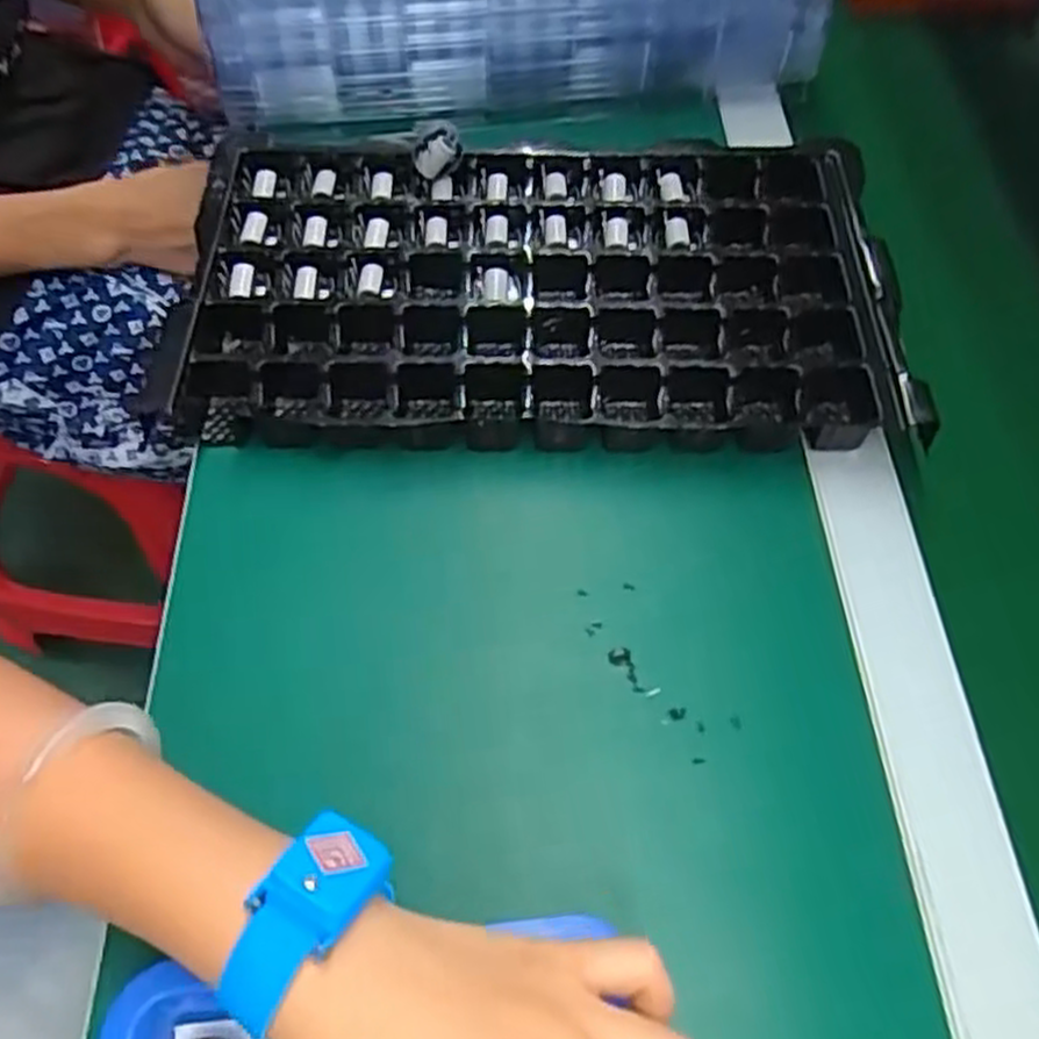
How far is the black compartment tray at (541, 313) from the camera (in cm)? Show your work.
Edge pixels: (149, 386), (929, 391)
Actual size ≈ 41.8 cm
Apparent size = √((929 - 149)² + (391 - 386)²) = 780 px
Focal length ≈ 910 px
Depth = focal length · actual size / apparent size = 910 · 41.8 / 780 = 48.8 cm
